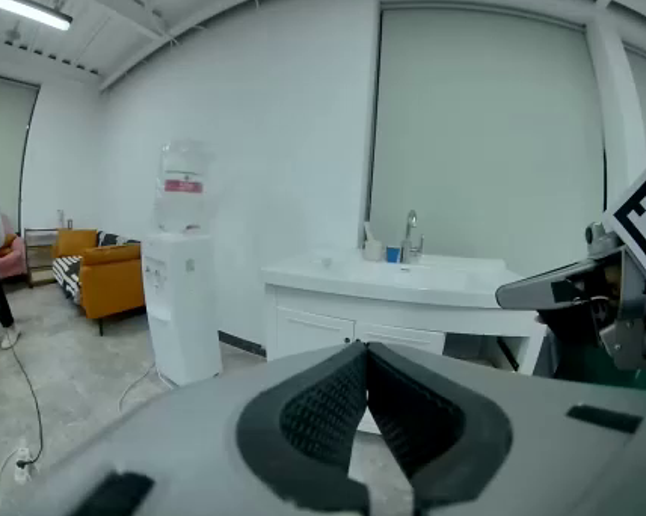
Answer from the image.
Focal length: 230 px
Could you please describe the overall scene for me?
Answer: This is a bright indoor room with white walls, a pale grey floor and large windows covered by light blinds. A white vanity with a sink stands beneath one of the blinds, with a water dispenser and an orange sofa further to the left. Dark gripper fingers fill the lower middle of the view, and part of another mechanical device is visible at the right edge.
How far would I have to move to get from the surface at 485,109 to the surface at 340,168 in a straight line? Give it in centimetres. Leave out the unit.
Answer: 95.1
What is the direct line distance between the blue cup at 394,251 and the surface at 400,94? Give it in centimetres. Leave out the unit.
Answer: 98.9
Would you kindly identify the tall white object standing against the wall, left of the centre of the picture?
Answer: A water dispenser
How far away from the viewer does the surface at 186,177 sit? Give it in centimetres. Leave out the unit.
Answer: 105.8
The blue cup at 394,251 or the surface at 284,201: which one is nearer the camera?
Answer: blue cup at 394,251
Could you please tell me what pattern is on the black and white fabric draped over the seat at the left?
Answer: Black and white stripes
